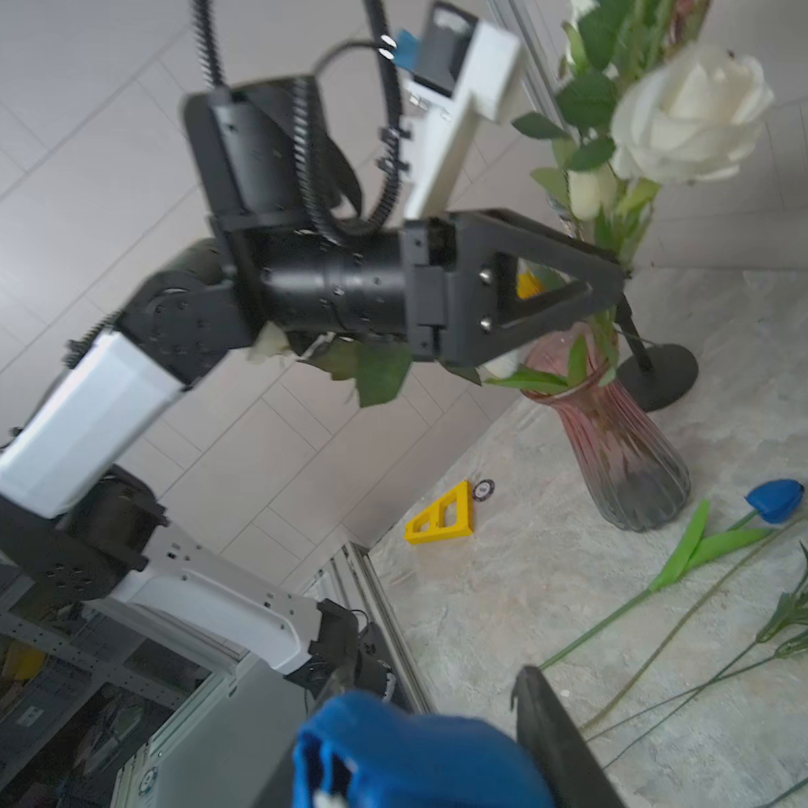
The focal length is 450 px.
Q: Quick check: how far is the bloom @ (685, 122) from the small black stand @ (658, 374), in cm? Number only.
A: 44
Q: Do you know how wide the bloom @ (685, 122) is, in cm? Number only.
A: 8
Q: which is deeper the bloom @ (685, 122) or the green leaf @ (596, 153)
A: green leaf
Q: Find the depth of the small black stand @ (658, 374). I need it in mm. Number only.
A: 634
